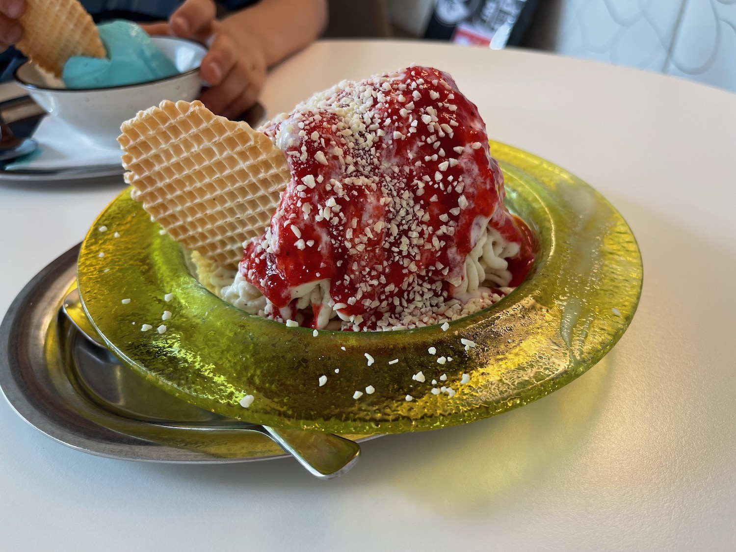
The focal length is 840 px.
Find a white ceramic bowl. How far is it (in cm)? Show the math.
Pixel: (116, 98)
Endpoints: (42, 107), (198, 75)
Apparent size = √((198 − 42)² + (107 − 75)²) = 159 px
Real size ≈ 10.7 cm
Distance = focal length × real size / apparent size = 840 × 10.7 / 159 = 56.5 cm
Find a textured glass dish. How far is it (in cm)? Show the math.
Pixel: (294, 358)
Endpoints: (108, 341), (638, 301)
Apparent size = √((638 − 108)² + (341 − 301)²) = 532 px
Real size ≈ 22.1 cm
Distance = focal length × real size / apparent size = 840 × 22.1 / 532 = 34.9 cm
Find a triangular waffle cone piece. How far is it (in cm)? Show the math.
Pixel: (203, 176)
Endpoints: (131, 119), (266, 226)
Apparent size = √((266 − 131)² + (226 − 119)²) = 172 px
Real size ≈ 8.4 cm
Distance = focal length × real size / apparent size = 840 × 8.4 / 172 = 41.0 cm
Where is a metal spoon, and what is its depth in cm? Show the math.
Pixel: (288, 439)
Endpoints: (61, 307), (348, 468)
Apparent size = √((348 − 61)² + (468 − 307)²) = 329 px
Real size ≈ 12.6 cm
Distance = focal length × real size / apparent size = 840 × 12.6 / 329 = 32.2 cm
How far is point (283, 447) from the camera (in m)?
0.323
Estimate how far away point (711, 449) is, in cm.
33.7
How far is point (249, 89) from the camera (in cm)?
66.0
